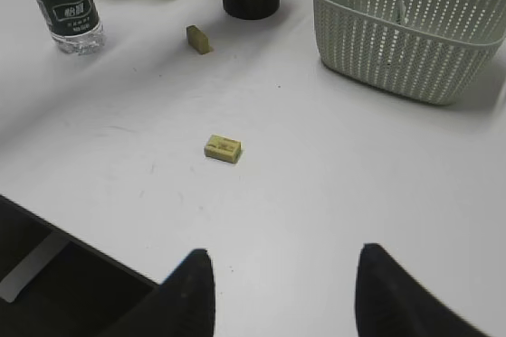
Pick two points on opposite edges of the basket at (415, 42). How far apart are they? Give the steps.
True size: about 19.0 cm
Opposite edges: (318, 46), (499, 46)
Size in the image = 499 - 318 = 181 px
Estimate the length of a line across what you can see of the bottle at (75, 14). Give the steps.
True size: about 5.6 cm
Opposite edges: (48, 26), (95, 7)
Size in the image = sqrt((95 - 48)^2 + (26 - 7)^2) = 51 px
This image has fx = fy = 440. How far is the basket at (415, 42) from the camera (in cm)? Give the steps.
Depth = focal length * true size / size in the image = 440 * 19.0 / 181 = 46.2 cm
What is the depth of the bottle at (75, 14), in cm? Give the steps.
Depth = focal length * true size / size in the image = 440 * 5.6 / 51 = 48.3 cm
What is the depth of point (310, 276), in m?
0.365
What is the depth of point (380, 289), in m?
0.097
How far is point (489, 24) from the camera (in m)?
0.519
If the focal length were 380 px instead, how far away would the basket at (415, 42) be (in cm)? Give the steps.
Depth = focal length * true size / size in the image = 380 * 19.0 / 181 = 39.9 cm
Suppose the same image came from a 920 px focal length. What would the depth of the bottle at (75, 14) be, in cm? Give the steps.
Depth = focal length * true size / size in the image = 920 * 5.6 / 51 = 101.0 cm
